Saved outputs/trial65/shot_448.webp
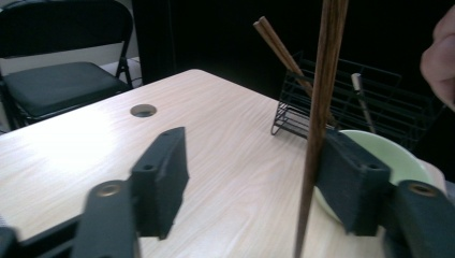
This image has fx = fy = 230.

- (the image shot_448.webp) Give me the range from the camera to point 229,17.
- about 120.9cm
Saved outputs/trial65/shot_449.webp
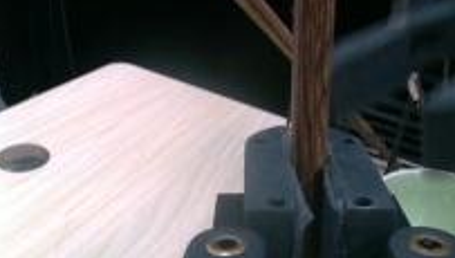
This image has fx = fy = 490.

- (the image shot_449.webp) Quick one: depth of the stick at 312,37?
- about 6.8cm
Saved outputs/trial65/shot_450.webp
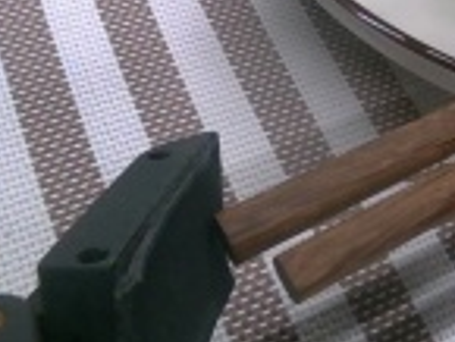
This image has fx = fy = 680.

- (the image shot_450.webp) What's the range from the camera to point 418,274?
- about 13.2cm
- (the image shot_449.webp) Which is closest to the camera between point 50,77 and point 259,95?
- point 259,95
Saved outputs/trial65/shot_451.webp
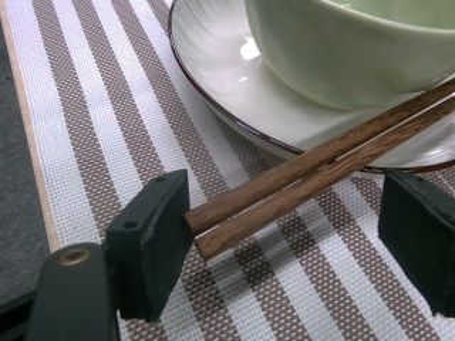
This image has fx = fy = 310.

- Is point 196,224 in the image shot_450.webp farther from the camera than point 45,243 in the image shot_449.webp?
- no
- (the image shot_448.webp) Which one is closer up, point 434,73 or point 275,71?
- point 434,73
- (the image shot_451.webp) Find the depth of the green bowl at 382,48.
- about 10.0cm
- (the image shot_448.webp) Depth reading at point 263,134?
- about 44.3cm
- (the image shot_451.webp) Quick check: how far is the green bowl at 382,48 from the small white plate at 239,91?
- about 8.0cm
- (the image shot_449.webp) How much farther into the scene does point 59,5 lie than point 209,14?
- about 22.2cm
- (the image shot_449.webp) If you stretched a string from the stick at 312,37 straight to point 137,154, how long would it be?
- about 46.1cm
